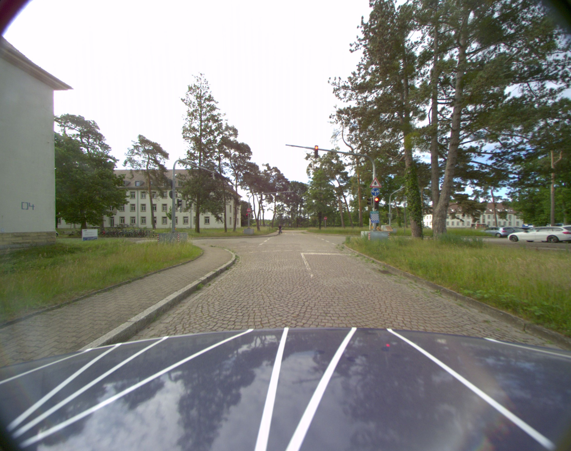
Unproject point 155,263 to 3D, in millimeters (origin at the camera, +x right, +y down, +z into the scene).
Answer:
(-4697, 1288, 7164)

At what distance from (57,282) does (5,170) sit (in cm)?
1468

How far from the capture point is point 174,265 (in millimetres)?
7570

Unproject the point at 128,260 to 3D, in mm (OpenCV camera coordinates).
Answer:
(-5982, 1236, 7589)

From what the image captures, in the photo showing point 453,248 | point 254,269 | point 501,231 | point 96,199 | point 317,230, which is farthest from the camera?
point 317,230

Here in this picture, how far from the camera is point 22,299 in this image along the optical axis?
3.73m

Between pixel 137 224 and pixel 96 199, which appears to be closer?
pixel 96 199

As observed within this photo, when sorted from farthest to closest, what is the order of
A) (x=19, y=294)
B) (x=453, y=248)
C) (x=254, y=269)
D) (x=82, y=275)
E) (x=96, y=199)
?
1. (x=96, y=199)
2. (x=453, y=248)
3. (x=254, y=269)
4. (x=82, y=275)
5. (x=19, y=294)

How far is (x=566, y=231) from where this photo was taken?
16365mm

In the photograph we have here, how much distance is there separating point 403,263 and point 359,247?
447 cm

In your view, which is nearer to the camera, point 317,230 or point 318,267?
point 318,267

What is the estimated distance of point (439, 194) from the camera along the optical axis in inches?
546

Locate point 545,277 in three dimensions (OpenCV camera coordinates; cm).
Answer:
(455, 87, 353)

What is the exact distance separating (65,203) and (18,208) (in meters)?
12.6

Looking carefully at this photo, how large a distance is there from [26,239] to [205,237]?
47.9ft

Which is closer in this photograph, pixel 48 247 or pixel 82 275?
pixel 82 275

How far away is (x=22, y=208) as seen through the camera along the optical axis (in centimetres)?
1293

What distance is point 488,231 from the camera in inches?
1153

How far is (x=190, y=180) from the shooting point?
91.7 feet

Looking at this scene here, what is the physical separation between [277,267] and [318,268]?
5.23ft

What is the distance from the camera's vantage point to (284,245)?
16.8 m

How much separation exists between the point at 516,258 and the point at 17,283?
15.3 meters

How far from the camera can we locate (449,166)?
1311 centimetres
